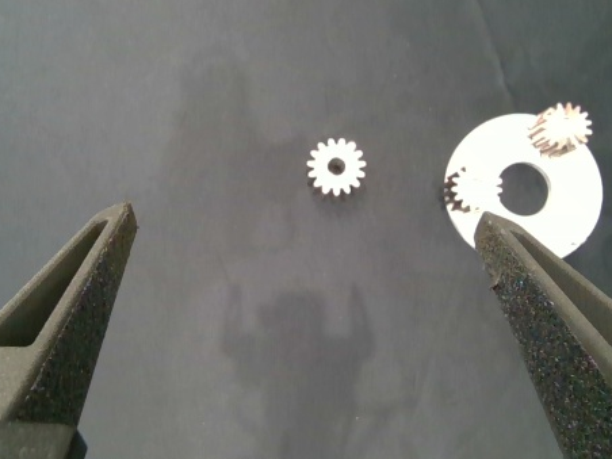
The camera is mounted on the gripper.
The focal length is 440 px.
[request] Give the 3D distance separating the white round plate located at (554, 215) and the surface at (432, 146).
[reply] 0.128 m
[request] Give the 3D distance separating the dark mat located at (175, 155) and the surface at (524, 67).
[reply] 0.344 m
[request] Give the 3D distance separating the silver gear located at (337, 167) and the surface at (333, 331).
[reply] 0.149 m
